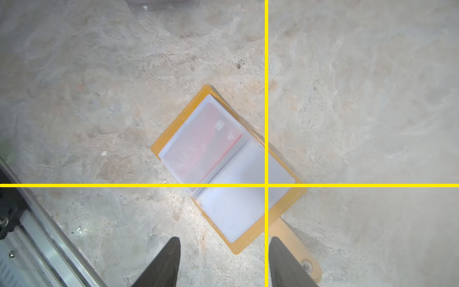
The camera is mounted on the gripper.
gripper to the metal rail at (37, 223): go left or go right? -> left
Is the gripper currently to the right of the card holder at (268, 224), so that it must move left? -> no
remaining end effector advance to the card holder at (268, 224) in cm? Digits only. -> 6.0
